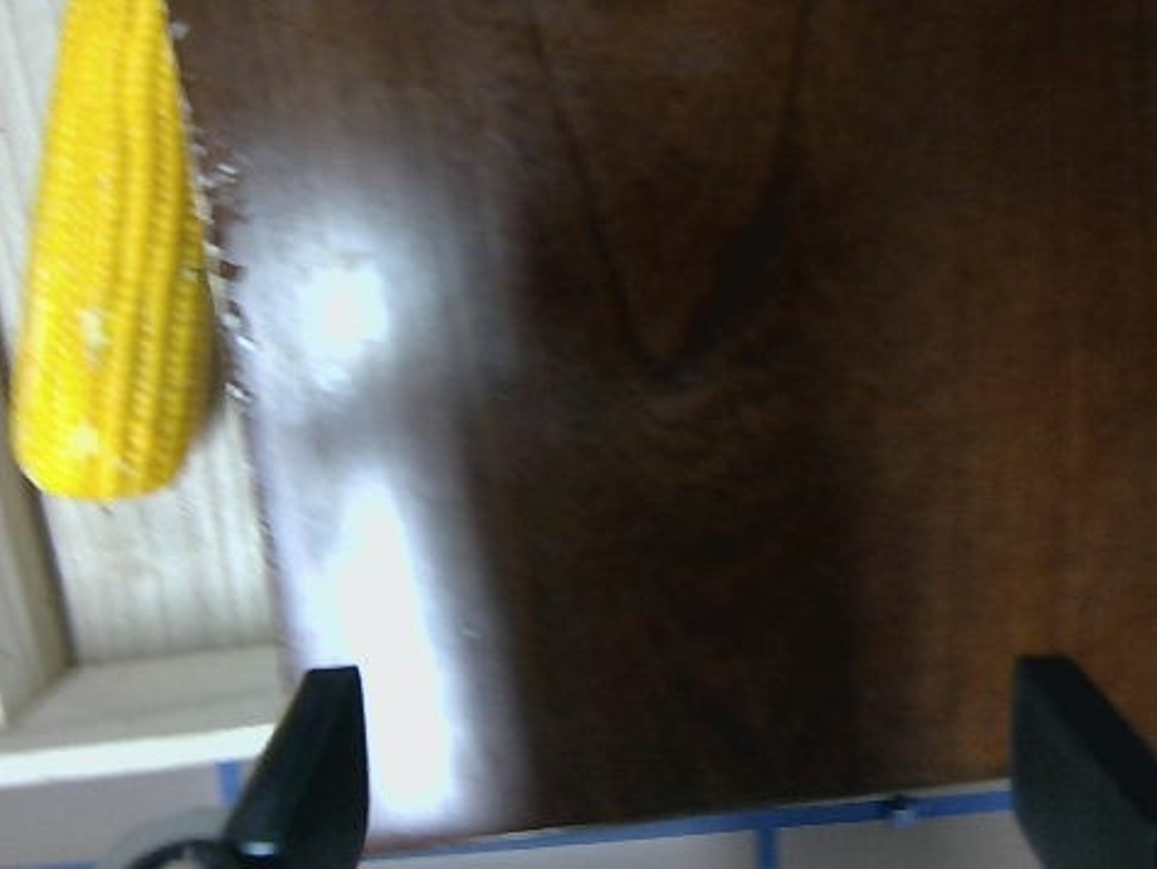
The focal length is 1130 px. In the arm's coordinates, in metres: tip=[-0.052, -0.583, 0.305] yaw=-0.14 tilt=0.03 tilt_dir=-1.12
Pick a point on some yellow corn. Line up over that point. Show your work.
Yellow corn: at (118, 235)
Spot straight below the gripper: (641, 467)
Error right in the image ~ -0.138 m
Error up in the image ~ 0.054 m
Image right, in the arm's axes = (cos(yaw), sin(yaw)) = (cos(-0.14), sin(-0.14)) = (0.990, -0.140)
Image up, in the arm's axes = (-sin(yaw), cos(yaw)) = (0.140, 0.990)
Move = error right * image right + error up * image up = -0.138 * (0.990, -0.140) + 0.054 * (0.140, 0.990) = (-0.129, 0.073) m
New position = tip + move = (-0.052, -0.583) + (-0.129, 0.073) = (-0.181, -0.510) m
Distance to move = sqrt((-0.129)**2 + 0.073**2) = 0.148 m
Lined up before moving (within 0.02 m)? 0.148 >= 0.02, so no
